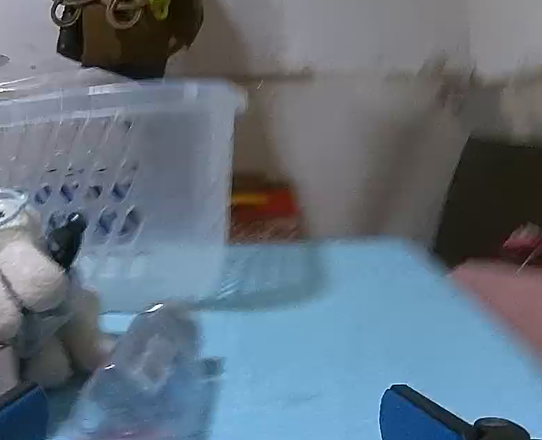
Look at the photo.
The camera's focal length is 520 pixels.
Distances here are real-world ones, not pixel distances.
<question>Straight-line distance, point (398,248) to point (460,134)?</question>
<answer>approximately 107.0 centimetres</answer>
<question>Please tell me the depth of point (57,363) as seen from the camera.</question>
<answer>approximately 19.3 centimetres</answer>
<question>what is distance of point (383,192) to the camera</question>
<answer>approximately 135.4 centimetres</answer>
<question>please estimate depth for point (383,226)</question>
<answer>approximately 137.0 centimetres</answer>
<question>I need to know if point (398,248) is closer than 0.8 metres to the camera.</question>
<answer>yes</answer>
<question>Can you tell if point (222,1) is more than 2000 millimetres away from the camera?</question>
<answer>no</answer>
